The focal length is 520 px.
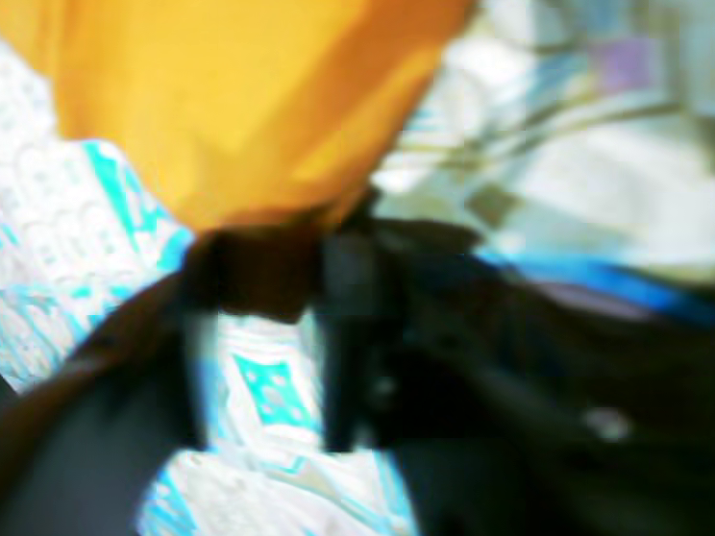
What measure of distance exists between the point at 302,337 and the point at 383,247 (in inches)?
2.05

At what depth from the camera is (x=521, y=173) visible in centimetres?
8.8

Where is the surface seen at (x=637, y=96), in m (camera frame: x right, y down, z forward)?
(0.036, -0.022, 0.074)

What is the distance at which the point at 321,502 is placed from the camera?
0.595 ft

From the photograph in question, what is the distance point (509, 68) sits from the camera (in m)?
0.08

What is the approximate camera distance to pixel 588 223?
8.5 centimetres

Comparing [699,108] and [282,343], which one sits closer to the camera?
[699,108]

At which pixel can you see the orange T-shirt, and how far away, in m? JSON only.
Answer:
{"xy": [221, 71], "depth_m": 0.103}

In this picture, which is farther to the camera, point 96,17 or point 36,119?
point 36,119

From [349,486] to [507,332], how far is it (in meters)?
0.09

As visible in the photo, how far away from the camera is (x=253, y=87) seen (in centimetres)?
9.9

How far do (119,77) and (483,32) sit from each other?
0.09 metres

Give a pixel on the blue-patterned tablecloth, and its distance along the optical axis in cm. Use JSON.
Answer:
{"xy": [48, 207], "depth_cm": 21.0}

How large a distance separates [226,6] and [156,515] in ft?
1.11

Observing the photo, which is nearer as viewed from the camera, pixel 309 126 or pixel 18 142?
pixel 309 126

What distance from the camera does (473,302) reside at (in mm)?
100

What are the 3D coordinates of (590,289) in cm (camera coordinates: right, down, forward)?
(3.7, 0.4, 9.0)

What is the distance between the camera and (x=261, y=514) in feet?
0.72

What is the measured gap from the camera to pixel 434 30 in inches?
3.26
